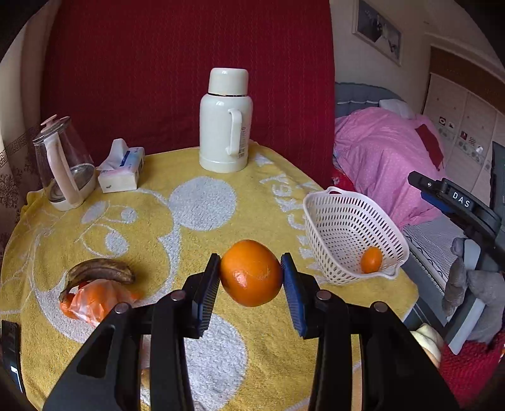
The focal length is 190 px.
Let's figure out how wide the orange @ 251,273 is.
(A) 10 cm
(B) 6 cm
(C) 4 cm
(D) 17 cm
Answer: C
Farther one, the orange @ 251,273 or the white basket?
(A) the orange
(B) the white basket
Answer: B
